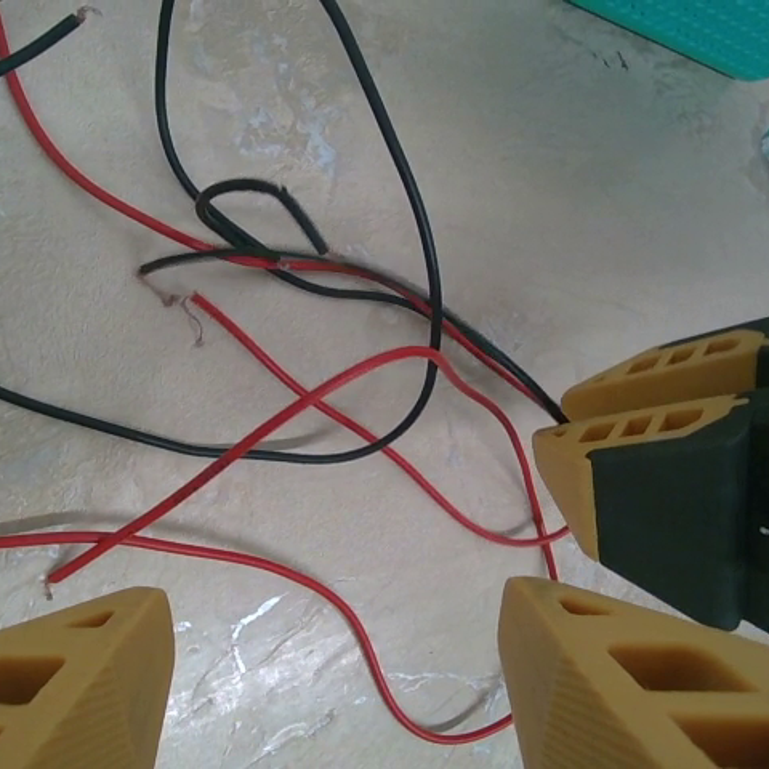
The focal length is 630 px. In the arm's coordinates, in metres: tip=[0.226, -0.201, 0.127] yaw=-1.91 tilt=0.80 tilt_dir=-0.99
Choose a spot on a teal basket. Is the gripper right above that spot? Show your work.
Teal basket: pixel (745, 39)
Where the gripper would land: (135, 541)
Offset right in the image ≈ 0.305 m
Offset up in the image ≈ 0.257 m
Image right, in the arm's axes = (cos(yaw), sin(yaw)) = (cos(-1.91), sin(-1.91)) = (-0.333, -0.943)
Image up, in the arm's axes = (-sin(yaw), cos(yaw)) = (0.943, -0.333)
Move = offset right × image right + offset up × image up = 0.305 × (-0.333, -0.943) + 0.257 × (0.943, -0.333) = (0.141, -0.373) m
Goal = tip + move = (0.226, -0.201) + (0.141, -0.373) = (0.367, -0.574) m
Length of the move = √(0.141² + (-0.373)²) = 0.399 m
Lined up (within 0.02 m)? 0.399 ≥ 0.02, so no
